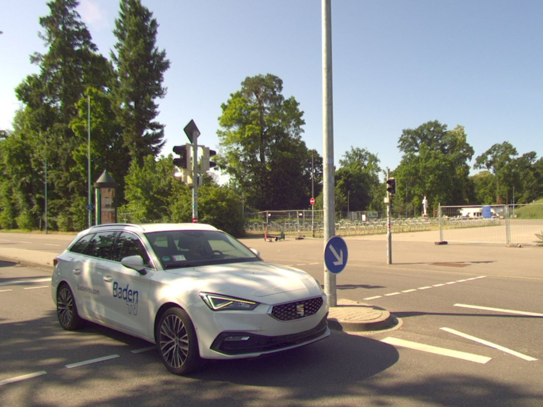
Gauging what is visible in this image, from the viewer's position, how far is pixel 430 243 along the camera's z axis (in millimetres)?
23611

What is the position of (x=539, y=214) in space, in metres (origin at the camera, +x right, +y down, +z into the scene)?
(43.04, 1.77, 67.02)

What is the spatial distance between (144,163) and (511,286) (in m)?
33.6

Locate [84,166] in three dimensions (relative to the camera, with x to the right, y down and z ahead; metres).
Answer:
(-20.48, -3.87, 49.53)

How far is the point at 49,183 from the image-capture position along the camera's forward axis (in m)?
54.8

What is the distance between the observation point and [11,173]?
60.9 metres

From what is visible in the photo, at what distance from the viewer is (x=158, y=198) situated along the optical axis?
36.2 metres

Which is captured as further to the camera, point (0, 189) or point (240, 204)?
point (0, 189)

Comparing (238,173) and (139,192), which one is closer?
(139,192)

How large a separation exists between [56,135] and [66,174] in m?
4.72

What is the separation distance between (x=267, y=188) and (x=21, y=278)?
5278 cm

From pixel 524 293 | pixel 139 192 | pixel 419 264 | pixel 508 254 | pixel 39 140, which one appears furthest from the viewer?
pixel 39 140

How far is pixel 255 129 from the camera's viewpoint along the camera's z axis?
5719cm

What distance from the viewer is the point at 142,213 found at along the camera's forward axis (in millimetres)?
38410

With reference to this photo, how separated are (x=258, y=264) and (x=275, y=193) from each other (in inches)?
2210

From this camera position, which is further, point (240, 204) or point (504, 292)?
point (240, 204)

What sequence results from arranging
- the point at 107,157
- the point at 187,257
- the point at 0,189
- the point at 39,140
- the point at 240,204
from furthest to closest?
1. the point at 0,189
2. the point at 39,140
3. the point at 107,157
4. the point at 240,204
5. the point at 187,257

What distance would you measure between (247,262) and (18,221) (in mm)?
71389

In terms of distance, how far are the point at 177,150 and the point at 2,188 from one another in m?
79.3

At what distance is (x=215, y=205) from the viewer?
33.2 metres

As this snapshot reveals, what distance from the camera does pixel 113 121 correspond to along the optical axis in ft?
160

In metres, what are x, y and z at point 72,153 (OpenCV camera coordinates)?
(-22.37, -5.49, 50.91)

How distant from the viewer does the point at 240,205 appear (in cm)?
3406
